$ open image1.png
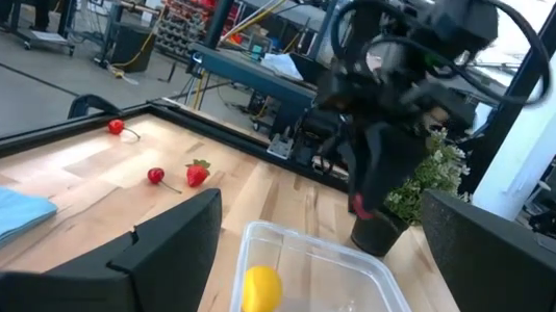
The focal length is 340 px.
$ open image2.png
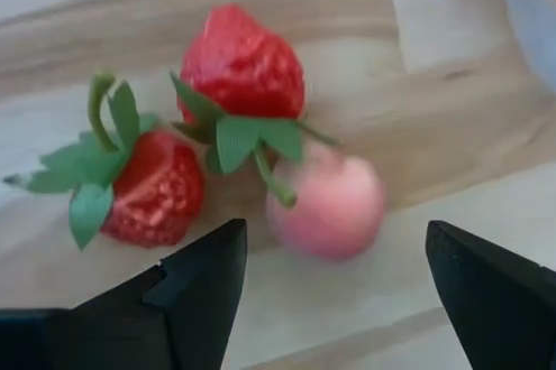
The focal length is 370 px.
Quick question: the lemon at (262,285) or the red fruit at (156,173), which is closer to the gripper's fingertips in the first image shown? the lemon
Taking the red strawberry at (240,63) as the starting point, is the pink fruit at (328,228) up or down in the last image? down
